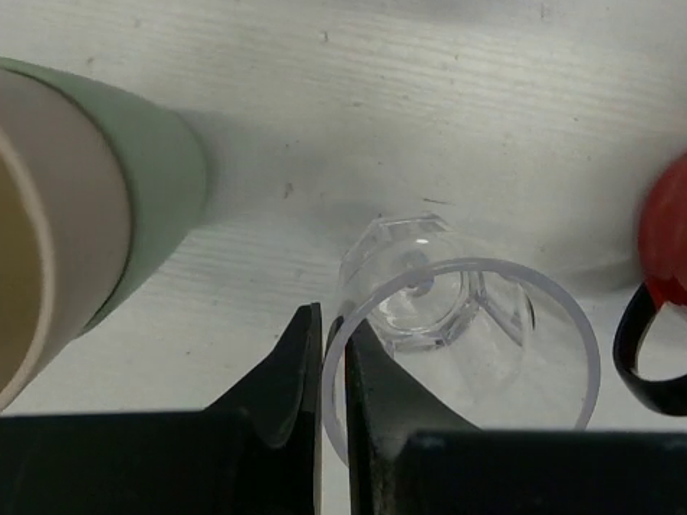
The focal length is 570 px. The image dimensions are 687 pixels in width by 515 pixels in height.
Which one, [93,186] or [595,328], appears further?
[595,328]

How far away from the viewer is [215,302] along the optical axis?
26.0cm

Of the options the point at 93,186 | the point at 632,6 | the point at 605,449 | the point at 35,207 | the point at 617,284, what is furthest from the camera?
the point at 617,284

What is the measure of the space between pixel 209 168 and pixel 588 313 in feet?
0.58

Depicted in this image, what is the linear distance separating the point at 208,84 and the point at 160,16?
3.3 cm

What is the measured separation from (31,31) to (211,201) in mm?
104

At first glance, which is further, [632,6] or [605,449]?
[632,6]

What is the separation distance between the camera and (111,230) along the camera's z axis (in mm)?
125

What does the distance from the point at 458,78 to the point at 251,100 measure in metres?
0.09

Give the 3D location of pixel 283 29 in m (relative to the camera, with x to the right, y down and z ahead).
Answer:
(-0.025, -0.094, 0.229)

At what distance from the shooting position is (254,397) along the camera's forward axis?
0.09 metres

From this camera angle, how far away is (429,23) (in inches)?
8.87

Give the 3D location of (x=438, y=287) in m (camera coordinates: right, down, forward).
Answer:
(0.041, 0.013, 0.247)

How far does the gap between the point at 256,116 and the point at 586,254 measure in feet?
0.51

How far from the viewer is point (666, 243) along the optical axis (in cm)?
21.4

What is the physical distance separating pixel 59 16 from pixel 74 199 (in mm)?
167

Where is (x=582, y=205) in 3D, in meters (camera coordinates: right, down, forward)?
(0.101, -0.022, 0.241)

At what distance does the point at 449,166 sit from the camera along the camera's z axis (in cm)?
23.9

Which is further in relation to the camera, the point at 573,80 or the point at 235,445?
the point at 573,80

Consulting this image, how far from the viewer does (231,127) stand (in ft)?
0.79

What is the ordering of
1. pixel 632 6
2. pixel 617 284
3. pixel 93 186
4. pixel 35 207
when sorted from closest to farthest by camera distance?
pixel 35 207 < pixel 93 186 < pixel 632 6 < pixel 617 284

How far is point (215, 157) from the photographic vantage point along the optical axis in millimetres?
243

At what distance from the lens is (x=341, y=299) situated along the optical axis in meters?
0.25
